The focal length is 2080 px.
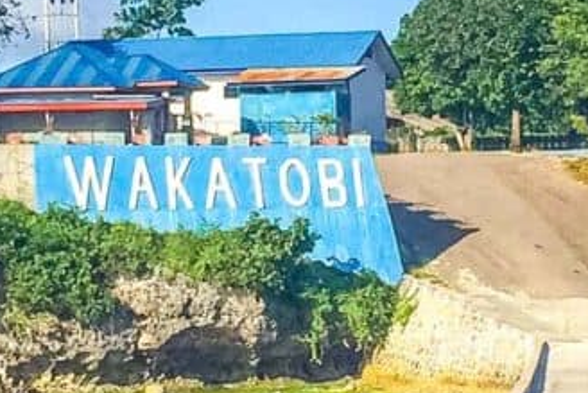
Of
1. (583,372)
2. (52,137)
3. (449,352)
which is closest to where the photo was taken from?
(583,372)

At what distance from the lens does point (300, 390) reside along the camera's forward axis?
6040cm

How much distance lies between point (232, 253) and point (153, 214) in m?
4.26

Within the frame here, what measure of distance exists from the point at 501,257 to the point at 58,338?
14.5m

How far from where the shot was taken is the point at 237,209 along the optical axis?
64.1 meters

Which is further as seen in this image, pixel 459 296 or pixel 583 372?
pixel 459 296

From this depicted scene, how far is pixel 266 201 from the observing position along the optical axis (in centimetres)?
6416

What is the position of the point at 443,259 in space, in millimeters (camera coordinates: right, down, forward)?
(4674, 1964, 65297)

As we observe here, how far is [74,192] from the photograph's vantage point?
2542 inches

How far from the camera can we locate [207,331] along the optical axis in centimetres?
6125

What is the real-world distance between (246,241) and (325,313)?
3.15 meters

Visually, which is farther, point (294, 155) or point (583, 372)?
point (294, 155)

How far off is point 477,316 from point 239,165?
37.3 ft

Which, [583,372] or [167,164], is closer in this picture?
[583,372]

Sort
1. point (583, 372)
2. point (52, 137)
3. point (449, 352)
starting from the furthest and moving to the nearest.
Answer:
point (52, 137) > point (449, 352) > point (583, 372)

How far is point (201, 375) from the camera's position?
204 feet

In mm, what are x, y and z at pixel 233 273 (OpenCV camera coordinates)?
(-1755, 2254, 60748)

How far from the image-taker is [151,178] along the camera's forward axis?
6456 cm

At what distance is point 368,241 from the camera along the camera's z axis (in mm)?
63838

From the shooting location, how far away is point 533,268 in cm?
6449

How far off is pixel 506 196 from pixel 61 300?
1941 cm

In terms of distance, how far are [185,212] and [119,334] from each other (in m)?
5.14

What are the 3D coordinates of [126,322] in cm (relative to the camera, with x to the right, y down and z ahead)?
(-492, 369, 6092)
